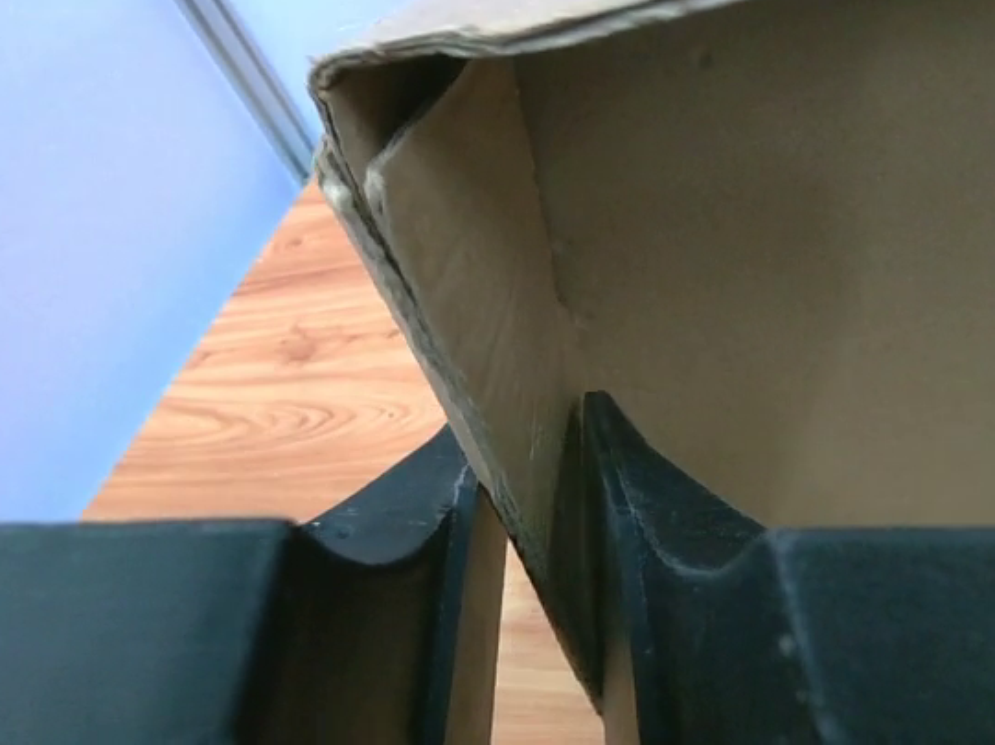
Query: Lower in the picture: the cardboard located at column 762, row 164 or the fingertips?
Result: the fingertips
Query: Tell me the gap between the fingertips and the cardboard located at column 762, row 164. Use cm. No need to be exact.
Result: 7
